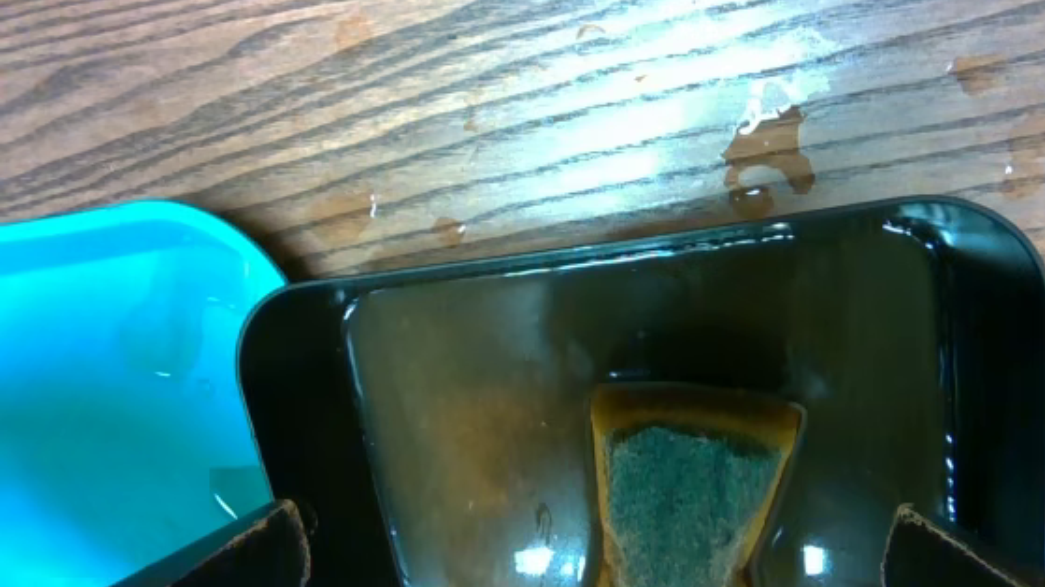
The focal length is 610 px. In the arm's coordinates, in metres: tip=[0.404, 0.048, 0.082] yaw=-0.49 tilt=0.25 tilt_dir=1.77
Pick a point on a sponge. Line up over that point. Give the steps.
Sponge: pixel (692, 494)
Going straight down, the gripper lands at: (641, 366)
Error right in the image ≈ 0.016 m
Error up in the image ≈ -0.024 m
Image right, in the arm's axes = (cos(yaw), sin(yaw)) = (cos(-0.49), sin(-0.49)) = (0.882, -0.471)
Image up, in the arm's axes = (-sin(yaw), cos(yaw)) = (0.471, 0.882)
Move = error right × image right + error up × image up = 0.016 × (0.882, -0.471) + (-0.024) × (0.471, 0.882) = (0.003, -0.029) m
New position = tip + move = (0.404, 0.048) + (0.003, -0.029) = (0.407, 0.019) m
Distance to move = √(0.003² + (-0.029)²) = 0.029 m
Already lined up (within 0.02 m)? 0.029 ≥ 0.02, so no
